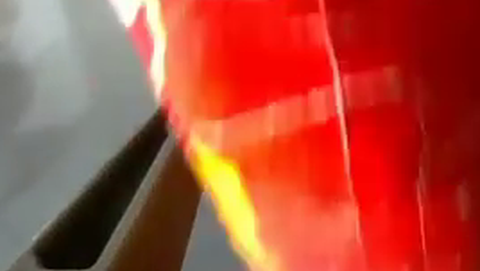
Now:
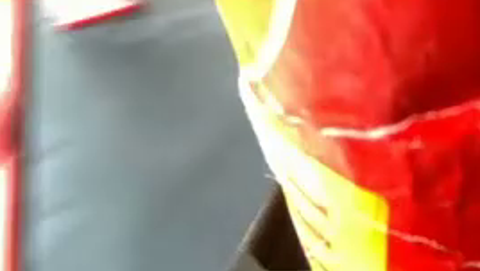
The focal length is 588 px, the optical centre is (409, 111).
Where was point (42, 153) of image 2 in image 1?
out of view
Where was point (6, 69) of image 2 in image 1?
out of view
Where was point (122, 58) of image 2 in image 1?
out of view
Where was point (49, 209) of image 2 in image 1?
out of view
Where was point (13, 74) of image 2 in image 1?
out of view
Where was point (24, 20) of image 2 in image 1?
out of view
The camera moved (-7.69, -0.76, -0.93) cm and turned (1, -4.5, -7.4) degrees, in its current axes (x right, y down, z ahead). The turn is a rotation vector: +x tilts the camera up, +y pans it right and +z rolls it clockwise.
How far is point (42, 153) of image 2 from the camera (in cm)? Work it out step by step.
In image 1: out of view, so can't triangulate
Depth ~ 28.1 cm
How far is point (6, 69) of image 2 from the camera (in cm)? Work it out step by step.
In image 1: out of view, so can't triangulate
Depth ~ 32.0 cm
